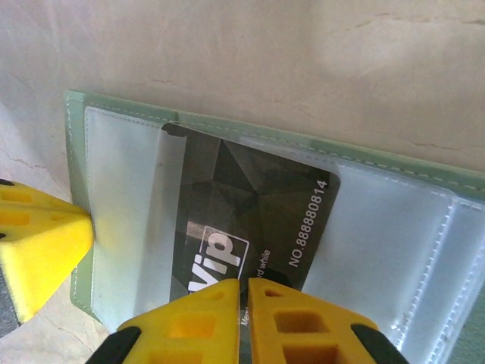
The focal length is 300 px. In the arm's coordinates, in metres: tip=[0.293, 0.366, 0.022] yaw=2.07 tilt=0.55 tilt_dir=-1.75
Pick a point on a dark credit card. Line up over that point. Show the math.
Dark credit card: pixel (250, 197)
Going straight down, the gripper lands at: (247, 291)
Offset right in the picture ≈ 0.002 m
Offset up in the picture ≈ 0.031 m
Picture right, in the arm's axes = (cos(yaw), sin(yaw)) = (cos(2.07), sin(2.07)) = (-0.479, 0.878)
Picture up, in the arm's axes = (-sin(yaw), cos(yaw)) = (-0.878, -0.479)
Move = offset right × picture right + offset up × picture up = 0.002 × (-0.479, 0.878) + 0.031 × (-0.878, -0.479) = (-0.028, -0.013) m
Goal = tip + move = (0.293, 0.366) + (-0.028, -0.013) = (0.265, 0.353) m
Distance to move = √((-0.028)² + (-0.013)²) = 0.031 m
Lined up before moving (within 0.02 m)? 0.031 ≥ 0.02, so no
